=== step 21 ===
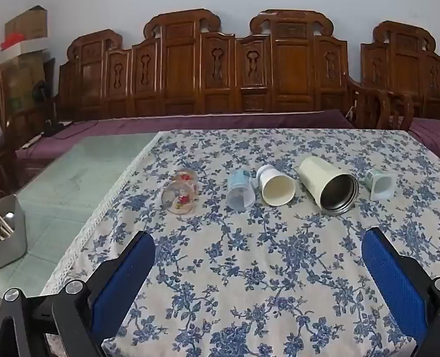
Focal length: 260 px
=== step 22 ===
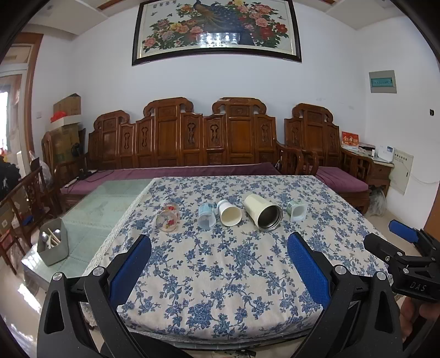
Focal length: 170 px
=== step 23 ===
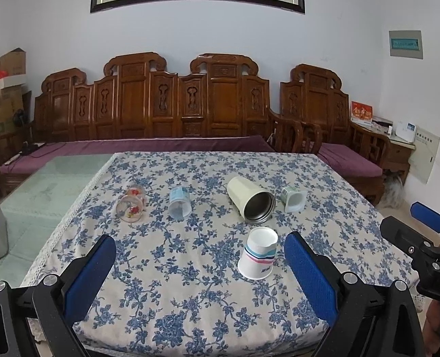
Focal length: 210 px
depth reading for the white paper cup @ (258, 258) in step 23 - 34.4 centimetres
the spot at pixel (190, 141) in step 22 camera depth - 156.0 centimetres
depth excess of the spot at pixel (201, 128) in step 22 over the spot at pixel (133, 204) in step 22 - 86.7 centimetres
